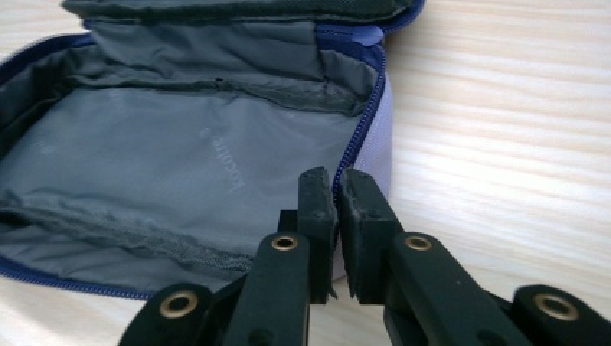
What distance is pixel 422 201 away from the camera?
0.467ft

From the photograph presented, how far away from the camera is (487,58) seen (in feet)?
0.571

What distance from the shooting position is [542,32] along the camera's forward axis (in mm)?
176

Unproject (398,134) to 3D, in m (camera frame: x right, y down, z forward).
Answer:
(0.048, -0.019, 0.160)

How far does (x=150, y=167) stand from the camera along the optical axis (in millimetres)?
170

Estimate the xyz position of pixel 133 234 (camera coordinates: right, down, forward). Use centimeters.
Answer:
(-8.2, 2.9, 14.8)

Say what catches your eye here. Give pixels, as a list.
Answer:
- blue zipper (355,154)

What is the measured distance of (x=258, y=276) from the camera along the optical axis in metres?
0.061

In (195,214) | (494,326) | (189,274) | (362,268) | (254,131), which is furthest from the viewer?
(254,131)

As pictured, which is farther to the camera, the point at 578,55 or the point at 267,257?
the point at 578,55

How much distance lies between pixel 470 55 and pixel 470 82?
2.1cm

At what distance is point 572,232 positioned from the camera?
12.6 cm

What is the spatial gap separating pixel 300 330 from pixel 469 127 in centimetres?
14.4

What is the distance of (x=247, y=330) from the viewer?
0.049 m

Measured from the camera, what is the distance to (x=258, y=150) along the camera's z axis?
0.163 metres

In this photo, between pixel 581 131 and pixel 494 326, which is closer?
pixel 494 326

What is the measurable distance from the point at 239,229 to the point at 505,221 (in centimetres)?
11.3

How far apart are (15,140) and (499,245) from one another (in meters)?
0.284
